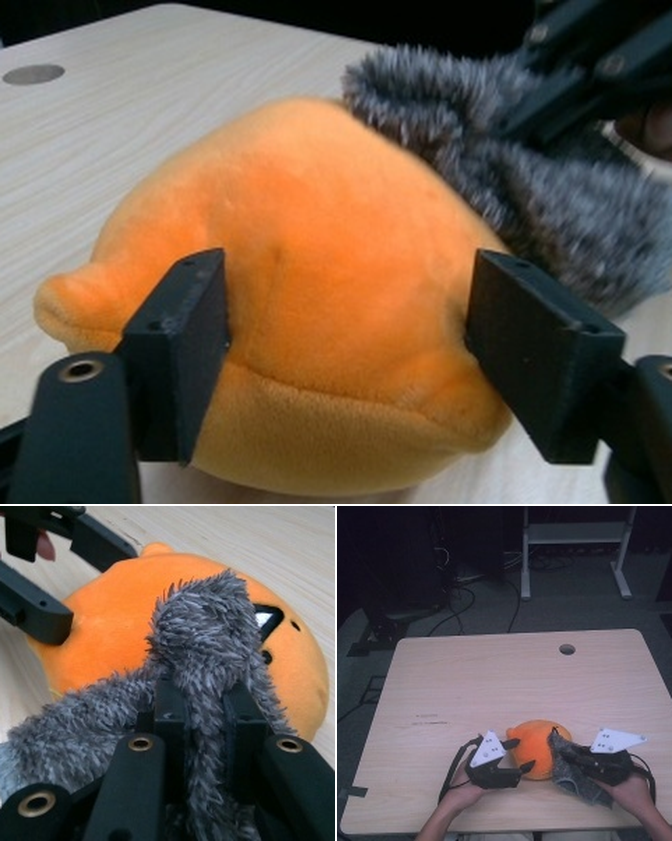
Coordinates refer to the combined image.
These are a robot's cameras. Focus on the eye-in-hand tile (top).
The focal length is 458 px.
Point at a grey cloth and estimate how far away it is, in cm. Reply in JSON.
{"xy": [534, 190], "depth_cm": 13.1}
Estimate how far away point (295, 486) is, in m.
0.096
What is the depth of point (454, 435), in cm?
8.6
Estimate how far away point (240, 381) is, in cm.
9.1
